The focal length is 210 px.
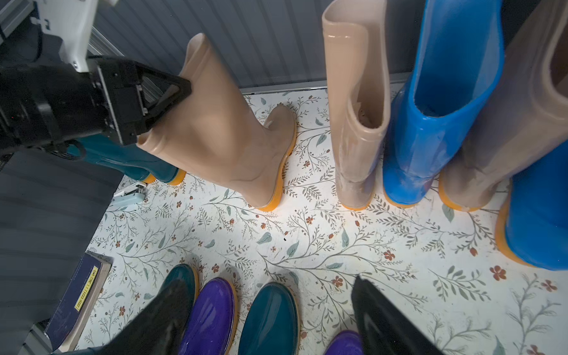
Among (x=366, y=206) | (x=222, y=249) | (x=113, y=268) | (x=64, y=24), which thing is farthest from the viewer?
(x=113, y=268)

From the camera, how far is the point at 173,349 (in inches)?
3.25

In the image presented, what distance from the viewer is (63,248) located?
59.3 cm

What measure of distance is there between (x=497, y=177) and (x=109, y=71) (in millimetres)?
367

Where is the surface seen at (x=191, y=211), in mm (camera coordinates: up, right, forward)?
(-77, -229, 521)

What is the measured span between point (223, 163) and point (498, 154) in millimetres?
291

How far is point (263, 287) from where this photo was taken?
36.1cm

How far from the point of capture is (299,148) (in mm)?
488

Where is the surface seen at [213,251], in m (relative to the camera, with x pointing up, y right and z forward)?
(-0.148, -0.152, 0.459)

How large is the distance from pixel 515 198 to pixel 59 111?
478 millimetres

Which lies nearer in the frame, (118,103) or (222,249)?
(118,103)

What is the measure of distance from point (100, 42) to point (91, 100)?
662 mm

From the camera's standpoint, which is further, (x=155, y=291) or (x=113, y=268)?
(x=113, y=268)

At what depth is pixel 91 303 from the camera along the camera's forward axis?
0.51 meters

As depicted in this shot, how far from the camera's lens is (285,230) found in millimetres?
426

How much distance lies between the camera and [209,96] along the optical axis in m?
0.27

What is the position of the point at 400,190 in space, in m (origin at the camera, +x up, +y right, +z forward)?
(-0.016, 0.168, 0.322)

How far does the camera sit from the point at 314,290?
14.64 inches

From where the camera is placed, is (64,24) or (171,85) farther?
(171,85)

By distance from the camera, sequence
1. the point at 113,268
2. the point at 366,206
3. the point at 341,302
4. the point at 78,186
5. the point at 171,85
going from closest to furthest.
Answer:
the point at 171,85 < the point at 341,302 < the point at 366,206 < the point at 113,268 < the point at 78,186

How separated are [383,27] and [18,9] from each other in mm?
796

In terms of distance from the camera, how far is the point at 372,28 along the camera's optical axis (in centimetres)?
19.2

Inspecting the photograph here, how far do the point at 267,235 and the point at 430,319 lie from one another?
27.5cm
